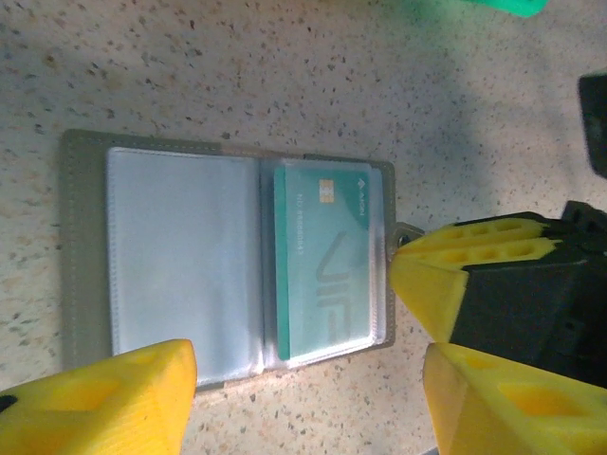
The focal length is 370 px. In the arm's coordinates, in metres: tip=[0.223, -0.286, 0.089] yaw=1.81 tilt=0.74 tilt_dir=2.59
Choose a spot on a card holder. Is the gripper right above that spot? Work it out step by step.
Card holder: pixel (83, 266)
Where the gripper would land: (218, 312)
Offset right in the image ≈ -0.048 m
Offset up in the image ≈ 0.020 m
Image right, in the arm's axes = (cos(yaw), sin(yaw)) = (cos(1.81), sin(1.81)) = (-0.237, 0.972)
Image up, in the arm's axes = (-sin(yaw), cos(yaw)) = (-0.972, -0.237)
Move = offset right · image right + offset up · image up = -0.048 · (-0.237, 0.972) + 0.020 · (-0.972, -0.237) = (-0.008, -0.051) m
New position = tip + move = (0.223, -0.286) + (-0.008, -0.051) = (0.215, -0.337) m
Distance to move = √((-0.008)² + (-0.051)²) = 0.052 m
Lined up (within 0.02 m)? 0.052 ≥ 0.02, so no
